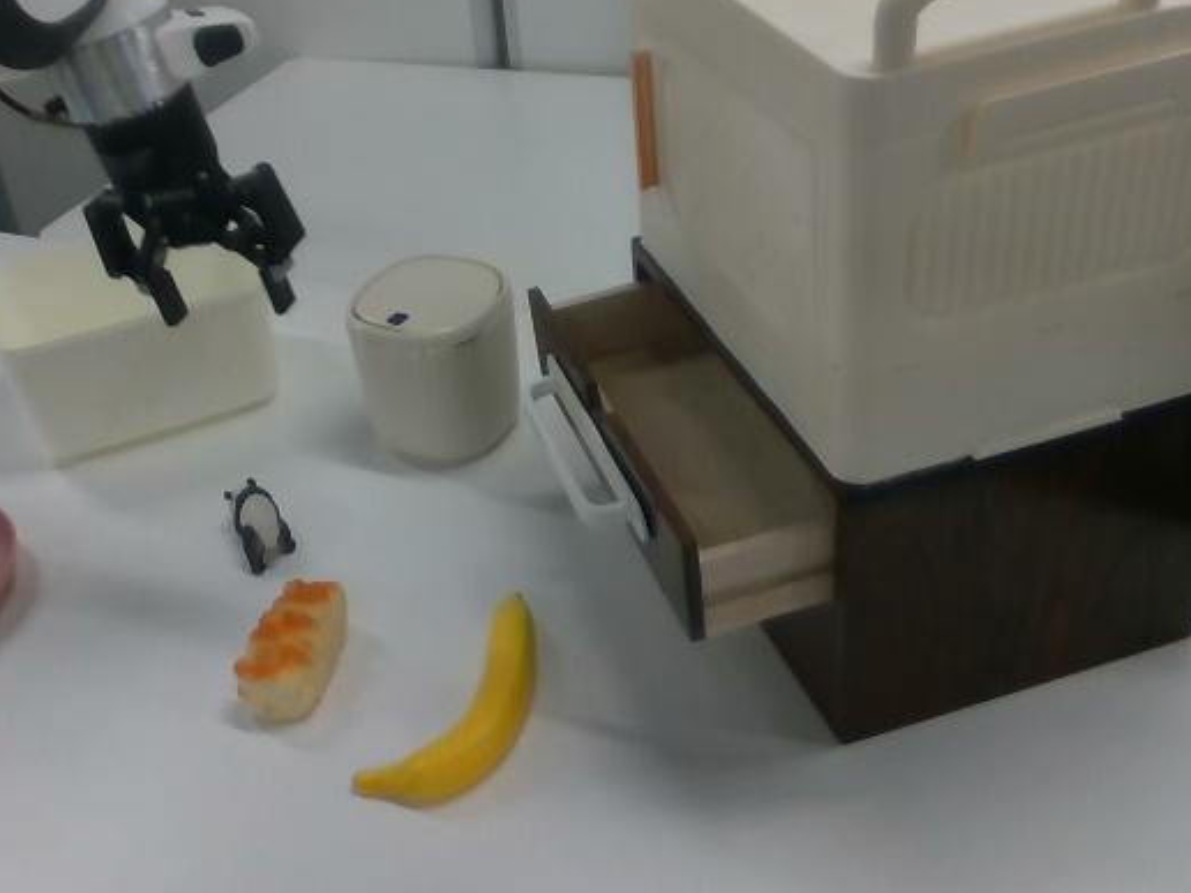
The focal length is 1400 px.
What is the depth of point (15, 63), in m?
0.768
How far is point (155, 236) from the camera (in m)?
0.943
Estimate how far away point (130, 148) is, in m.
0.884
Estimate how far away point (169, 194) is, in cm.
92.8
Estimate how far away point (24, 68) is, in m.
0.774
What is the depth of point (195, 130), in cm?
90.0
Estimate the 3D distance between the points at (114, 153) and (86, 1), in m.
0.123
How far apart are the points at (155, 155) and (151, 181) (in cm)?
1.7
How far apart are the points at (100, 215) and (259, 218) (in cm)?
12.1
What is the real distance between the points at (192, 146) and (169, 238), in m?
0.079
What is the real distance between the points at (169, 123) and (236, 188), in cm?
6.1
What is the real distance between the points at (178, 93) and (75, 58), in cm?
8.2
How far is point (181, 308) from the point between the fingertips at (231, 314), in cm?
4.4
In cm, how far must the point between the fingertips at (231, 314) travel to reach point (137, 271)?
7.2
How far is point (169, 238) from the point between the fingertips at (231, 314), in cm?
7.2
